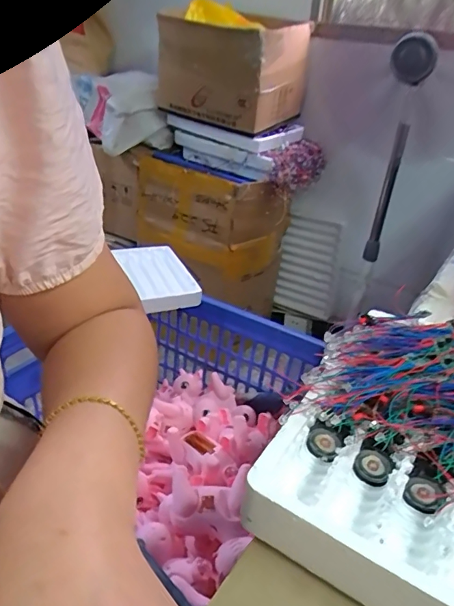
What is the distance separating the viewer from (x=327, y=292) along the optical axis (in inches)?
66.44

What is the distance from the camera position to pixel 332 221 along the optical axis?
1.518 meters

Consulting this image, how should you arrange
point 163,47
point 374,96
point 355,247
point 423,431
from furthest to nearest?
1. point 355,247
2. point 163,47
3. point 374,96
4. point 423,431

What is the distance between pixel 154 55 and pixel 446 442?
1.382 metres

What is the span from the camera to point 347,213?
1.446m

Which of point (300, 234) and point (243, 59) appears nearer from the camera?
point (243, 59)

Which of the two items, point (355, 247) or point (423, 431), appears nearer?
point (423, 431)

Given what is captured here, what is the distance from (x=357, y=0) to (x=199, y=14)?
0.469 meters

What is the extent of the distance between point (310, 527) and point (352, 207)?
128.1cm

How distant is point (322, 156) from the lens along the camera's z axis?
1.406 m

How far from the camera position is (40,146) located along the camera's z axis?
220 millimetres

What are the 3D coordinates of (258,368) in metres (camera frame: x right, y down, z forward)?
(0.073, 0.153, 1.105)

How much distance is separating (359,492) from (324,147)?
3.997 feet

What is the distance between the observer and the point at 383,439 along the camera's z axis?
0.306 metres

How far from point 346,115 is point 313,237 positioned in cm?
61.5

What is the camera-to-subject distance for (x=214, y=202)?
52.94 inches

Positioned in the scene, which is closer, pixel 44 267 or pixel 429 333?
pixel 44 267

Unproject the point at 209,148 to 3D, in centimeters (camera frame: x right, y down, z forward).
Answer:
(-5.2, -46.6, 142.1)

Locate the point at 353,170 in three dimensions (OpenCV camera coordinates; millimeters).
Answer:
(359, -377, 1345)

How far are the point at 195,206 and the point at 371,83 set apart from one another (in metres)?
0.578

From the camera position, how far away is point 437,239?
3.798 ft

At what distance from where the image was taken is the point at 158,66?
1359mm

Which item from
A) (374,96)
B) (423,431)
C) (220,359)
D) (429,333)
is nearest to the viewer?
(423,431)
